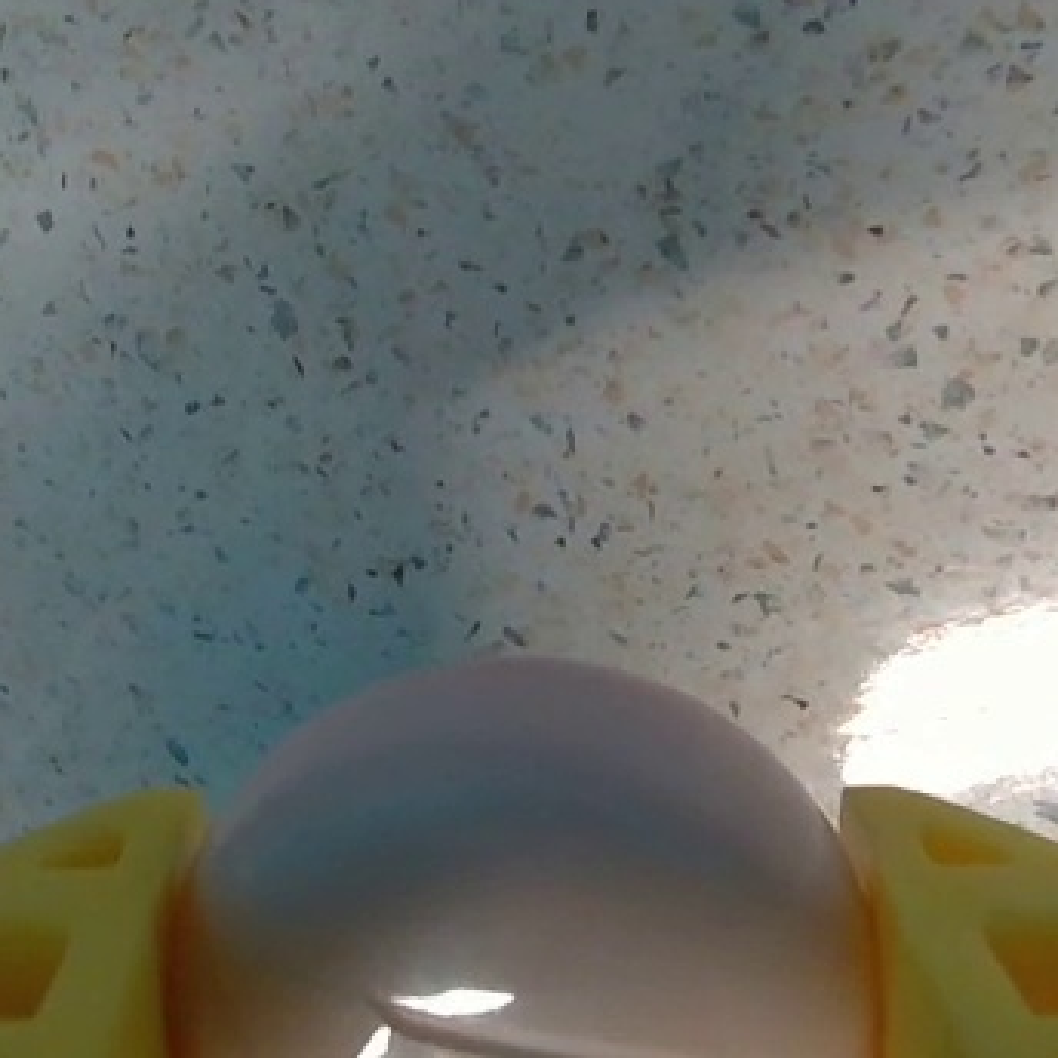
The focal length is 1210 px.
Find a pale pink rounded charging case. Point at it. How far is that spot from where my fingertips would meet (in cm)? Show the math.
Where the fingertips would meet: pixel (526, 859), depth ≈ 9.3 cm
Pale pink rounded charging case: pixel (515, 890), depth ≈ 7.9 cm
Ahead = object depth - fingertip depth = 7.9 - 9.3 = -1.4 cm
Right of the fingertips ≈ -0.1 cm
Down from the fingertips ≈ -0.3 cm
Total distance = √(ahead² + right² + down²) = √((-1.4)² + (-0.1)² + (-0.3)²) = 1.4 cm
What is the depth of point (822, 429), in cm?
14.2
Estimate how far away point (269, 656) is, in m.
0.188
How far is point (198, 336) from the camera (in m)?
0.169
